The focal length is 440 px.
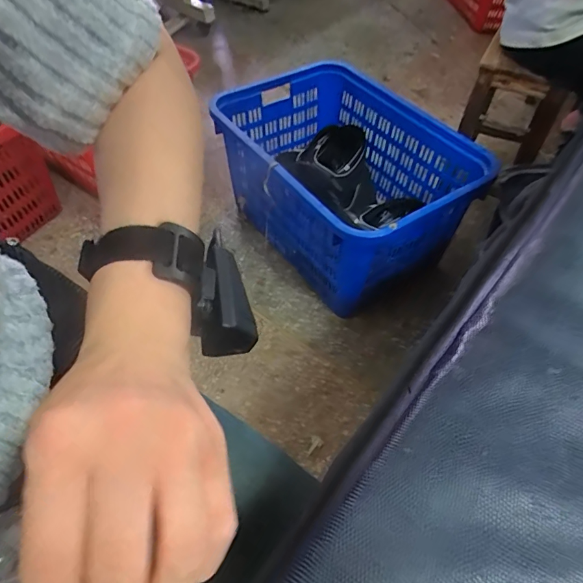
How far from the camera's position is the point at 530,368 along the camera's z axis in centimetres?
24.3

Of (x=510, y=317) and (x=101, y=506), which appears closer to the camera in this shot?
(x=101, y=506)

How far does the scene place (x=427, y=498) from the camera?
0.21 meters

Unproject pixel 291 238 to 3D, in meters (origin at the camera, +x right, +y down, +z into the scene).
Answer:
(-0.001, -0.137, 1.139)

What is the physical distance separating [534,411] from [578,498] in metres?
0.04

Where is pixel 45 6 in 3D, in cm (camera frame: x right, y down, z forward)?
(-11.4, -13.2, 20.5)

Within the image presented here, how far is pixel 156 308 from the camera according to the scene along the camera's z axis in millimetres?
223

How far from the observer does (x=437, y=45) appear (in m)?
2.26

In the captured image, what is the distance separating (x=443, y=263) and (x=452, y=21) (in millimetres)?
1815

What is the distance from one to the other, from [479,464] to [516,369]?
59 mm

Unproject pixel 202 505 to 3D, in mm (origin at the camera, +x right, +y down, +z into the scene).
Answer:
(-32, 76, 158)

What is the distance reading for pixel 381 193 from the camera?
1.33 meters

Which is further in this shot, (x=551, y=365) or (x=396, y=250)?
(x=396, y=250)

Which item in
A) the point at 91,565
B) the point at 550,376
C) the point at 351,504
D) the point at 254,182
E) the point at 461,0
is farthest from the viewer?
the point at 461,0

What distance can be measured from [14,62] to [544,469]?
0.32 m

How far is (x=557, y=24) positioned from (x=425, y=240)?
0.50m

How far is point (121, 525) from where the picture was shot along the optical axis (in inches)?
5.51

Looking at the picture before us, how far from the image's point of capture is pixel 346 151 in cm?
126.4

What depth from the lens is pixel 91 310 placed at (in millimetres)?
215

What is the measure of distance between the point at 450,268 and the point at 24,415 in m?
1.20

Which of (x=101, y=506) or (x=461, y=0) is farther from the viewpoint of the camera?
(x=461, y=0)

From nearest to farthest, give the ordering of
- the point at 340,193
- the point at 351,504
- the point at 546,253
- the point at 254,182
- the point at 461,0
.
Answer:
1. the point at 351,504
2. the point at 546,253
3. the point at 254,182
4. the point at 340,193
5. the point at 461,0

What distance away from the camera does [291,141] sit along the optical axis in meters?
1.36
